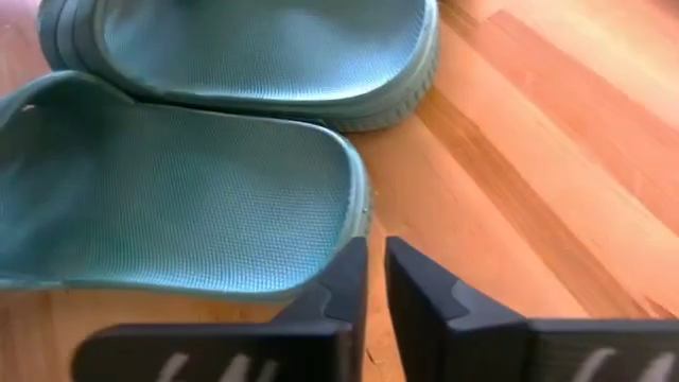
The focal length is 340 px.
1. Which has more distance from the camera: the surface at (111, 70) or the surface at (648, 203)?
the surface at (111, 70)
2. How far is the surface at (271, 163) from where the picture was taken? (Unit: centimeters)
15.9 centimeters.
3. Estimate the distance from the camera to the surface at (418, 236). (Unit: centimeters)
14.8 centimeters or so.
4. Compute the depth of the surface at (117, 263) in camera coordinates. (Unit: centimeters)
The camera is 15.5 centimeters from the surface at (117, 263).
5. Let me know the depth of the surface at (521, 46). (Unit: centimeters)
That's 16.6 centimeters.
